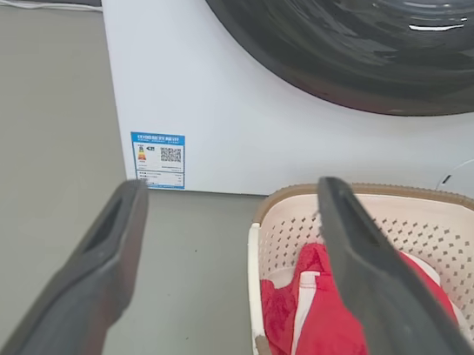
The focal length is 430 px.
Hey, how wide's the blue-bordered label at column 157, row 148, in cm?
It's about 7.1 cm across.

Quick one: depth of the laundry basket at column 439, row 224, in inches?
It's 20.6 in away.

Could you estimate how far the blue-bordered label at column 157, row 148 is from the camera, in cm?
Around 57.7 cm.

